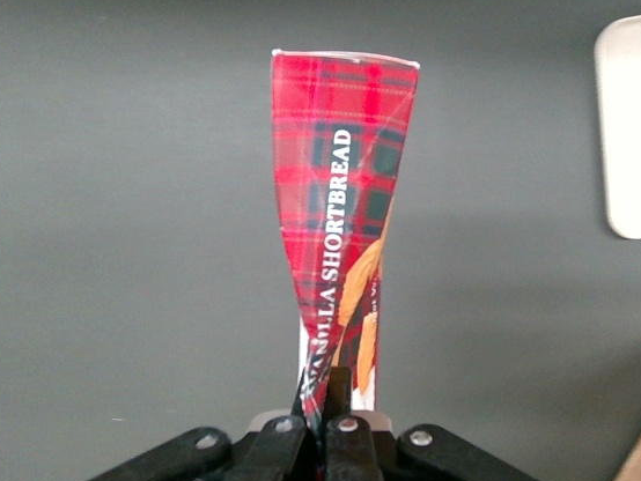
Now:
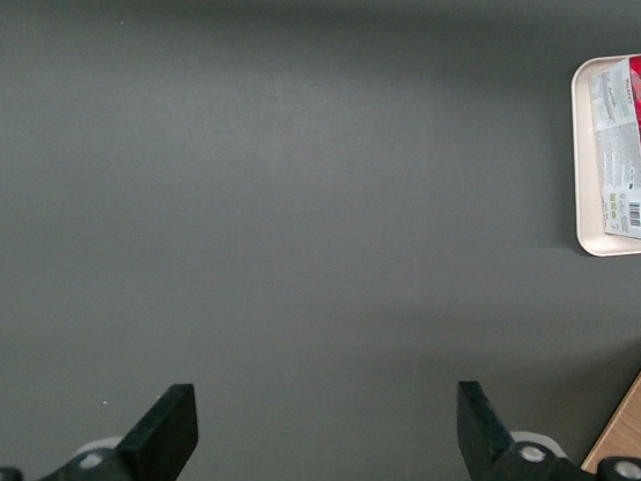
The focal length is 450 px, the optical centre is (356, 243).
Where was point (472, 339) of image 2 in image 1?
[498, 335]
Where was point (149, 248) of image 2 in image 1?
[150, 256]
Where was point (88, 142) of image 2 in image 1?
[78, 149]
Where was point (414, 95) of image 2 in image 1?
[421, 74]
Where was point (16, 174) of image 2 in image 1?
[7, 187]
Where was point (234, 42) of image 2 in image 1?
[222, 30]
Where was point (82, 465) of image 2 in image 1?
on the gripper
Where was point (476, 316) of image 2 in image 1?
[501, 310]
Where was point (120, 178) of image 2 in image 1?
[114, 185]
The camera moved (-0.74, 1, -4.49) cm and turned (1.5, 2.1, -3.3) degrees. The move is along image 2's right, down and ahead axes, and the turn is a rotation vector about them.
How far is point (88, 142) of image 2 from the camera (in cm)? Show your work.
Same point in image 1: (78, 149)
Lens distortion: small
Corrected for the turn = (78, 149) rotated by (-1.5, -2.1, 3.3) degrees = (62, 143)
Parallax in x = 62 - 88 = -26 px
Pixels from centre = 62 - 356 = -294 px
Depth = (focal length * move right - pixels from centre * move ahead) / parallax = (450 * (-0.74) - (-294) * (-4.49)) / (-26) = (-333 - 1320.06) / (-26) = -1653.06 / (-26) = 63.6 cm
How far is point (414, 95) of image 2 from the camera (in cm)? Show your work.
Same point in image 1: (421, 74)
Lens distortion: small
Corrected for the turn = (421, 74) rotated by (-1.5, -2.1, 3.3) degrees = (413, 92)
Parallax in y = 92 - 95 = -3 px, too small to triangulate
Depth ≈ 60.8 cm
